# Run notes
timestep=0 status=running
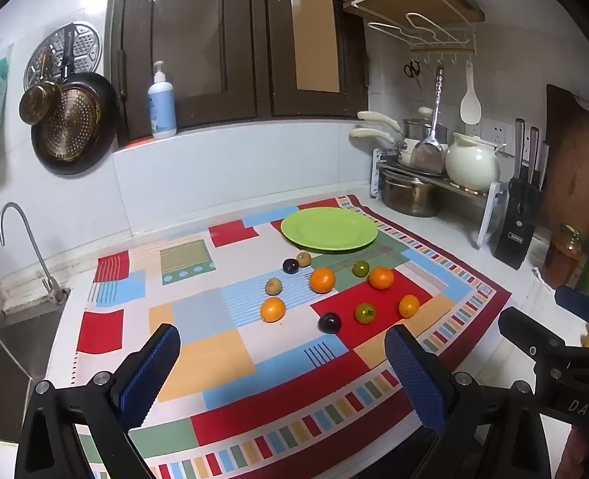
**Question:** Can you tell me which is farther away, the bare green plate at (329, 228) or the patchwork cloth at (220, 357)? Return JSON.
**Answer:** {"result": "bare green plate"}

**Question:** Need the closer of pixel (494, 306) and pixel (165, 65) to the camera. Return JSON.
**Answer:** {"result": "pixel (494, 306)"}

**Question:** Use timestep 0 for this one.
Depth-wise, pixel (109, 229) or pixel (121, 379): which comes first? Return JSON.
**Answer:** {"result": "pixel (121, 379)"}

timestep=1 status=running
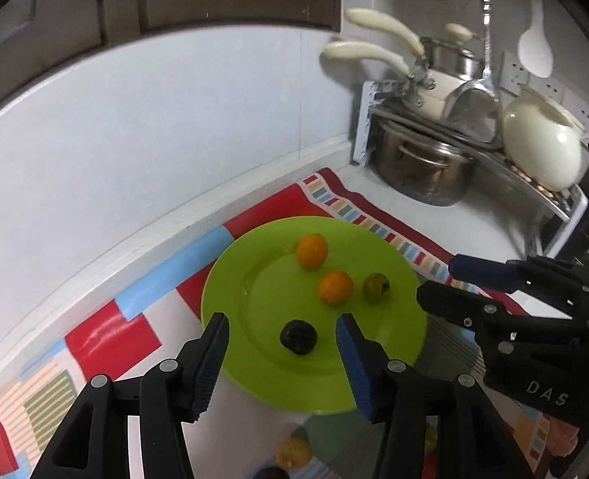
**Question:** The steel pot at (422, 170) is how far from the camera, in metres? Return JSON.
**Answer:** {"result_m": 0.344}

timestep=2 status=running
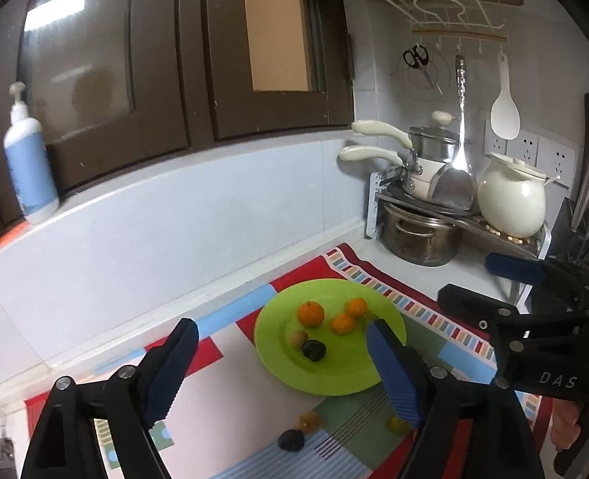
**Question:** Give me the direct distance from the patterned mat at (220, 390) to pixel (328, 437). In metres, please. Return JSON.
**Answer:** {"result_m": 0.151}

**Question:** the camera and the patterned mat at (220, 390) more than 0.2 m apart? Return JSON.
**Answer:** {"result": true}

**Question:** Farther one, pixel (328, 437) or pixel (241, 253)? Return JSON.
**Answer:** {"result": "pixel (241, 253)"}

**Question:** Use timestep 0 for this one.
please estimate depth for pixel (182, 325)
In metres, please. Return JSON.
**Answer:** {"result_m": 0.325}

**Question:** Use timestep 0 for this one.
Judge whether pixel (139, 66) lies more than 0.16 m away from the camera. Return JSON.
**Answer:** {"result": true}

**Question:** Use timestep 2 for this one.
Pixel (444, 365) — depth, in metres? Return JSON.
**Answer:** {"result_m": 0.276}

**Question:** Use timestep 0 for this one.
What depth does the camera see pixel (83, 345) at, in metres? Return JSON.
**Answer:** {"result_m": 0.257}

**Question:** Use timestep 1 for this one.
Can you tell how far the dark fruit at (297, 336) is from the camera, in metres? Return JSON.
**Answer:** {"result_m": 0.192}

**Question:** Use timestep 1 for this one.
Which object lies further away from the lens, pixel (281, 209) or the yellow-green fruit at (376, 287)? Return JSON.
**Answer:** {"result": "pixel (281, 209)"}

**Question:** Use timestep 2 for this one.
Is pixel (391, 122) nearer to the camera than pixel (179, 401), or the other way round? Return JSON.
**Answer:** {"result": "pixel (179, 401)"}

